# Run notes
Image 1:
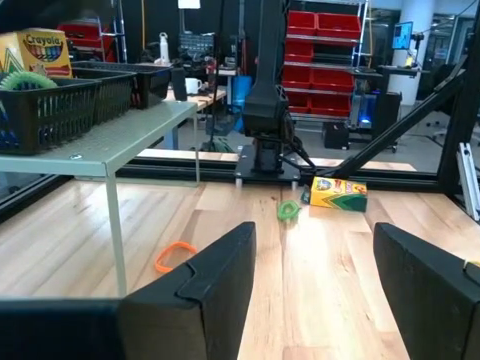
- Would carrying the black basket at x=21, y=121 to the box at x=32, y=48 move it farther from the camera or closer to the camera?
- Farther.
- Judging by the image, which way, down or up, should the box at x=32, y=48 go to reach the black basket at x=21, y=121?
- Down.
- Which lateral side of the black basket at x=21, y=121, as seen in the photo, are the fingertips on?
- Right.
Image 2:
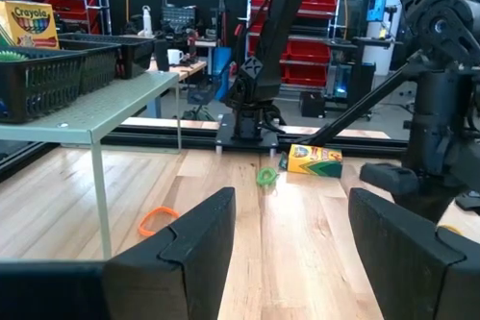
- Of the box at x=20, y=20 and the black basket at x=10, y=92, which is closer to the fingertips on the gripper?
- The black basket.
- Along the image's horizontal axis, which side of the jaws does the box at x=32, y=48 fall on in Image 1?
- Left.
